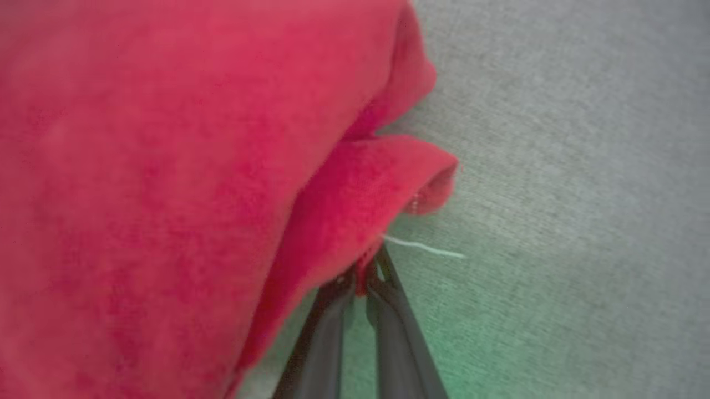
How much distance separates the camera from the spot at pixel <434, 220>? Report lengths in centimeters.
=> 11.6 cm
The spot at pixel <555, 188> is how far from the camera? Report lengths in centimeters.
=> 12.1 cm
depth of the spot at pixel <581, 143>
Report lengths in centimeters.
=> 12.5 cm
